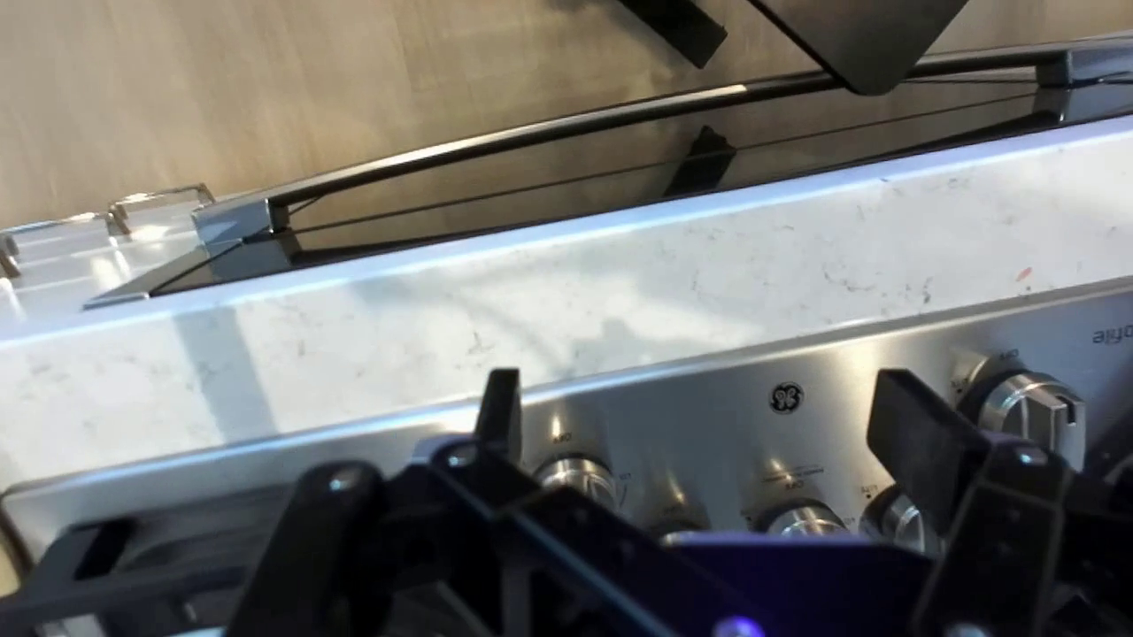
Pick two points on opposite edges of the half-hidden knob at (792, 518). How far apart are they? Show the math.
Actual size ≈ 3.8 cm
Edge pixels: (756, 520), (838, 516)
Apparent size = √((838 - 756)² + (520 - 516)²) = 82 px
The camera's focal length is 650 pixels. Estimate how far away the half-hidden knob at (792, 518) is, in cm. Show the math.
Distance = focal length × actual size / apparent size = 650 × 3.8 / 82 = 30.1 cm
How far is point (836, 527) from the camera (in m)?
0.310
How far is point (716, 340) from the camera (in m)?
0.312
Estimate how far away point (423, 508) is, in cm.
11.2
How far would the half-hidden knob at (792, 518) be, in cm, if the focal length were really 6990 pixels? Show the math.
Distance = focal length × actual size / apparent size = 6990 × 3.8 / 82 = 323.9 cm
